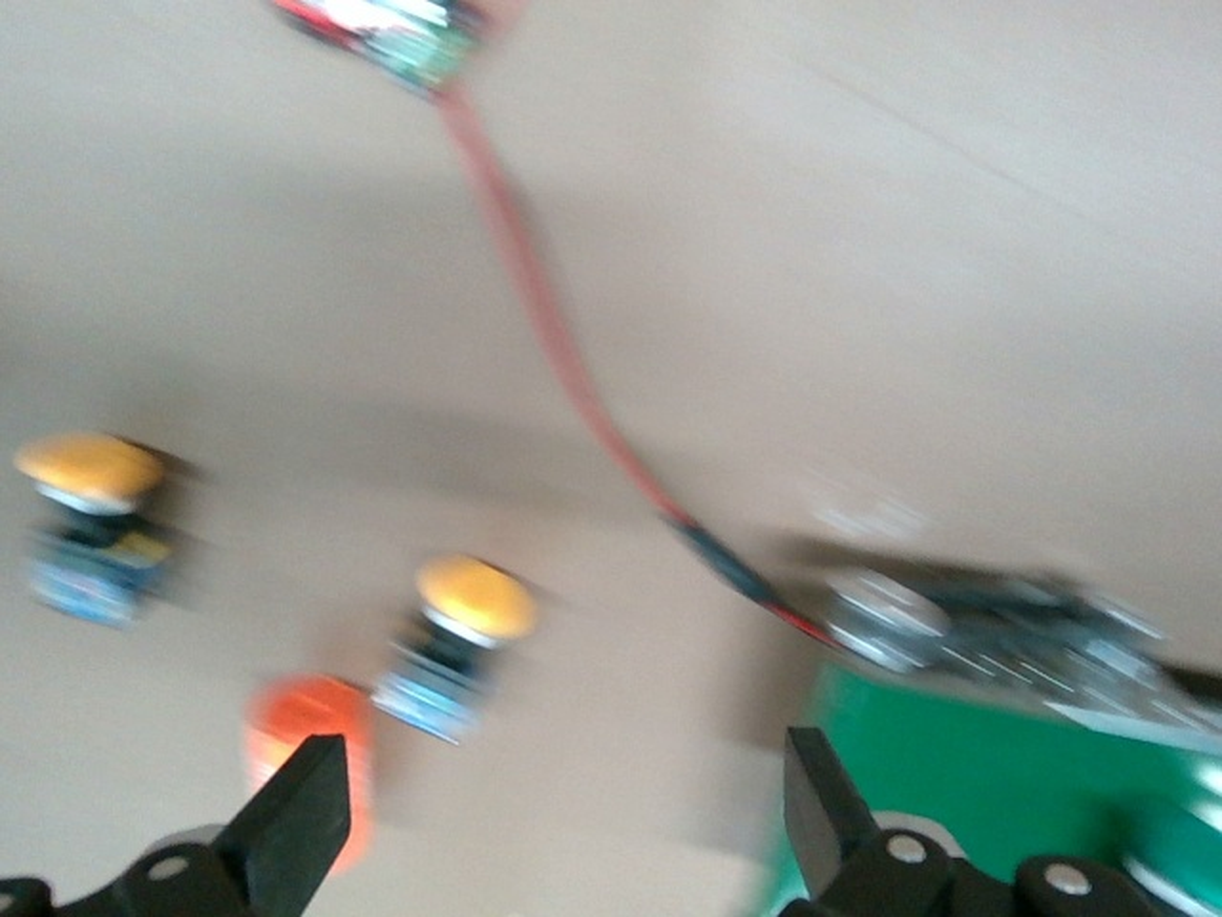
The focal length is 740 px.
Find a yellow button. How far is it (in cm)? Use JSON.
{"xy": [461, 587], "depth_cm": 31.6}
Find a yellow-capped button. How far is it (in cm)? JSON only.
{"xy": [96, 472], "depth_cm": 30.6}
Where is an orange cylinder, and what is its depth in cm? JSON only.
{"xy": [298, 707], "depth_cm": 34.7}
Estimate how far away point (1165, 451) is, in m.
0.287
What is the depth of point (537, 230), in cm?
27.8
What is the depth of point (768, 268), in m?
0.276
